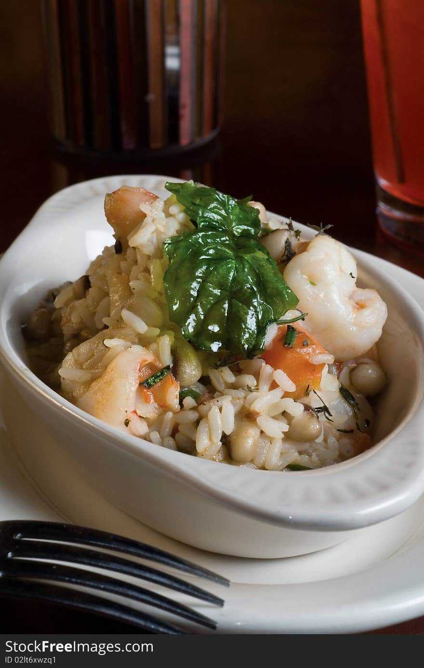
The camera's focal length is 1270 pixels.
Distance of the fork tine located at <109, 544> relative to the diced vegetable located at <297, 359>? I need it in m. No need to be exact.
I get 0.08 m.
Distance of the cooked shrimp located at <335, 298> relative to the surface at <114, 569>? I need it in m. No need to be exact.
I get 0.11 m.
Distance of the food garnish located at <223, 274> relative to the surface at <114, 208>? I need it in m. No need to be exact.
I get 0.05 m.
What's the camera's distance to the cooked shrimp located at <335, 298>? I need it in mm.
372 mm or so.
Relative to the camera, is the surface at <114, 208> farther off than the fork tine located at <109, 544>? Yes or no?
yes
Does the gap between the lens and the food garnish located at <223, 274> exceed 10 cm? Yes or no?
yes
